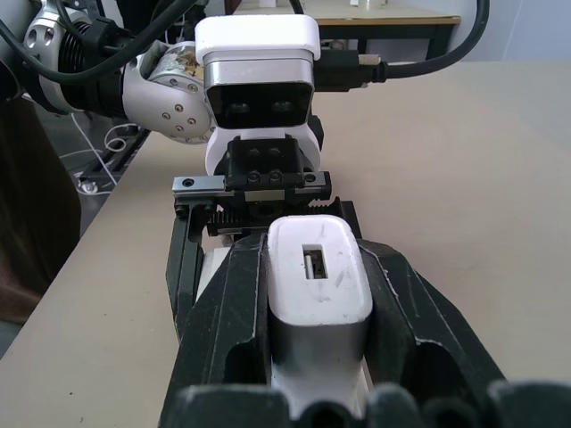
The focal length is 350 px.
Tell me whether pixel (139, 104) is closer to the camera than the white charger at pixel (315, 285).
nope

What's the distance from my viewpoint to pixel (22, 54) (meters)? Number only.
0.20

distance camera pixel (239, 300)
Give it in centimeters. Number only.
6

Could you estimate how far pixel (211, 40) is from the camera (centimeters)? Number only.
12

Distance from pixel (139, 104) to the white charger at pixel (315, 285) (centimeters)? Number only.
21

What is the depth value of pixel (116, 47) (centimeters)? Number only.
23

